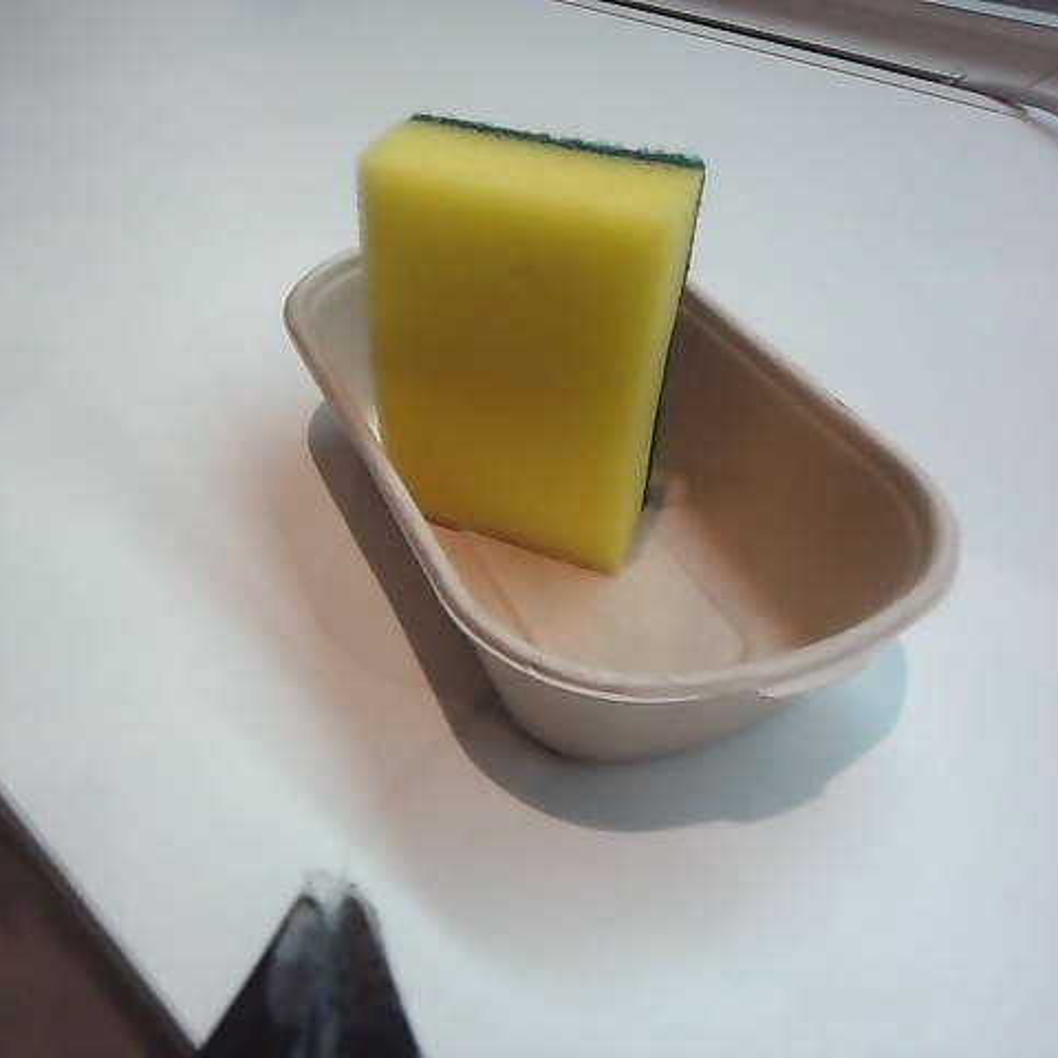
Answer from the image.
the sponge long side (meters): 0.10
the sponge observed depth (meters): 0.21
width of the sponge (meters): 0.07
